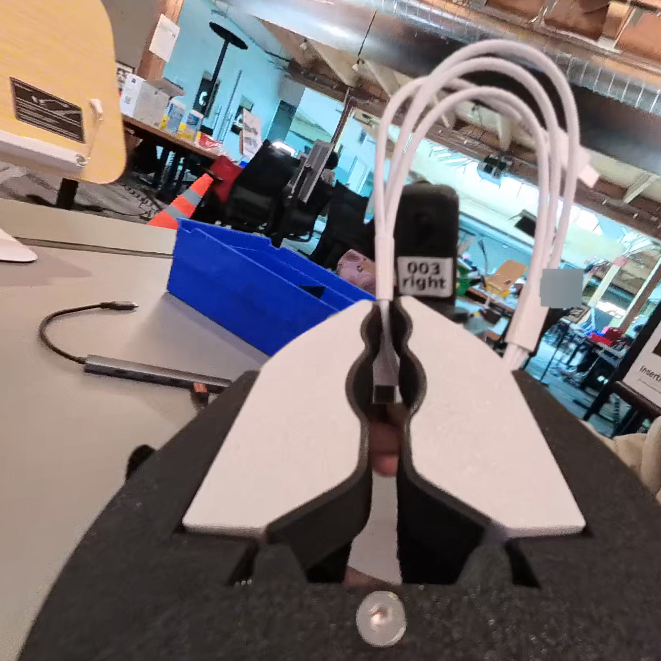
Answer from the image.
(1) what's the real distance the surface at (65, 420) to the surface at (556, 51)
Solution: 423 centimetres
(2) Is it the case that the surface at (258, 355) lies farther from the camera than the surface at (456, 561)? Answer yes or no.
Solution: yes
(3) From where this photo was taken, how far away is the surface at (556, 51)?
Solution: 314 centimetres
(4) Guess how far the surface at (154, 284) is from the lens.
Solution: 62 centimetres
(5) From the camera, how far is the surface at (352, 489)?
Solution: 7 centimetres
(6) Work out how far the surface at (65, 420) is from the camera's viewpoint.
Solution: 31 centimetres
